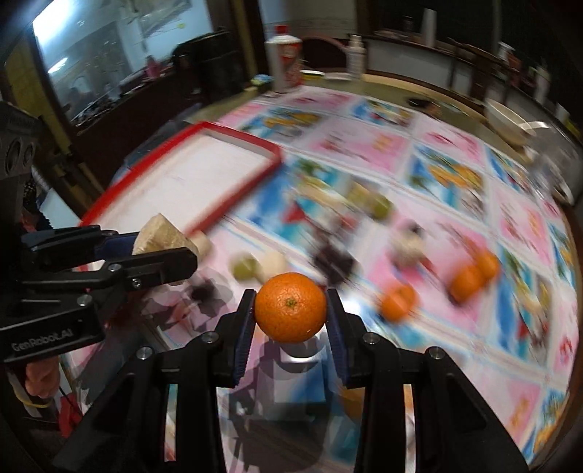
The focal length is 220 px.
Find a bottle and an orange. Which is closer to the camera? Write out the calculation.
Bottle: at (284, 48), depth ≈ 36.5 cm
Orange: at (290, 304), depth ≈ 9.8 cm
Compare the depths: 9.8 < 36.5
Answer: orange
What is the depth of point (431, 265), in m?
0.187
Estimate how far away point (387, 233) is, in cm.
21.4
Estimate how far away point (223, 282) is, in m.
0.203
